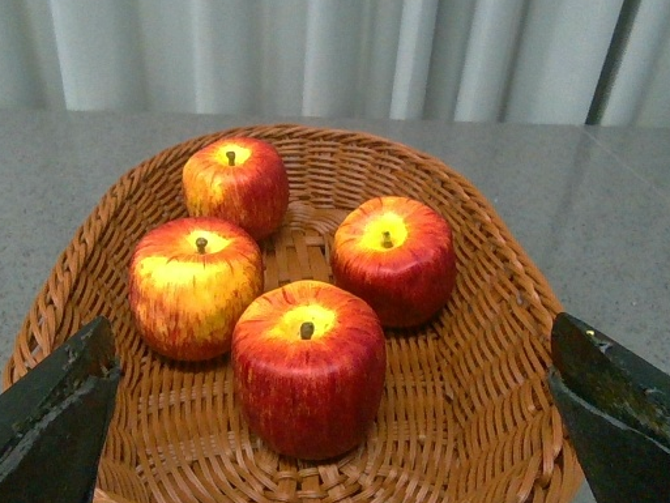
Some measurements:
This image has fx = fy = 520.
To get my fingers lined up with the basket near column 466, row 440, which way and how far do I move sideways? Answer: right by 7.5 cm
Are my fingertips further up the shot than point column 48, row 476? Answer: yes
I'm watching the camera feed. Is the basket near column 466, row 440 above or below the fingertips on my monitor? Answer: below
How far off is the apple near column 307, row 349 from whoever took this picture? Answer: 20.3 cm
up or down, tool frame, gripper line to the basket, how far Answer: down by 13.2 cm
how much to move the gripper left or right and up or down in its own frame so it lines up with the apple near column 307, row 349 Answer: right by 0.3 cm and down by 7.8 cm
